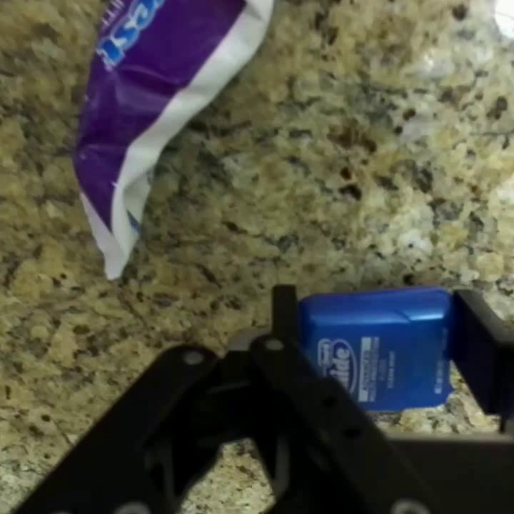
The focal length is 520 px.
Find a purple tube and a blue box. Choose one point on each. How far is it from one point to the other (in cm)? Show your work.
Purple tube: at (153, 100), depth: about 14.7 cm
Blue box: at (383, 371), depth: about 15.7 cm
Offset across the image: about 10.3 cm
Depth offset = 15.7 - 14.7 = 1.0 cm
Total distance = sqrt(offset across the image^2 + depth offset^2) = sqrt(10.3^2 + 1.0^2) = 10.3 cm
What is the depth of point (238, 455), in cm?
23.8
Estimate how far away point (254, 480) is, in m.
0.245
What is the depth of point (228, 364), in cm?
12.4
